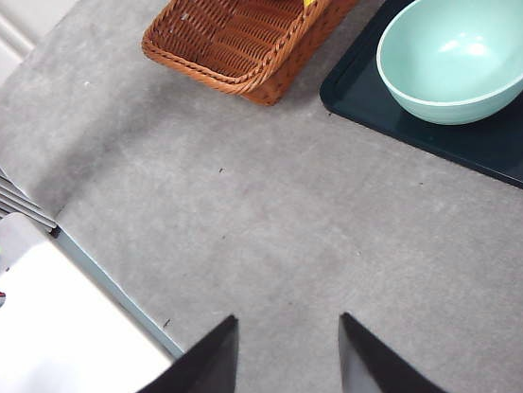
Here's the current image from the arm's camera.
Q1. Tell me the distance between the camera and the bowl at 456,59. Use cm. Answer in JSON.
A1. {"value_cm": 37.4}

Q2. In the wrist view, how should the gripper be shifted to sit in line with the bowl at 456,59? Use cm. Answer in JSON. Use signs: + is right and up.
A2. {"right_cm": 14.8, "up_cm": 7.2}

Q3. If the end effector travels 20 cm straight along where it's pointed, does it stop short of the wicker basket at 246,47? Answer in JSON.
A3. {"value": true}

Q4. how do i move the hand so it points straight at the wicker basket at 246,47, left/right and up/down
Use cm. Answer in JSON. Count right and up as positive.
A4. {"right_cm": -4.6, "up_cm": 8.5}

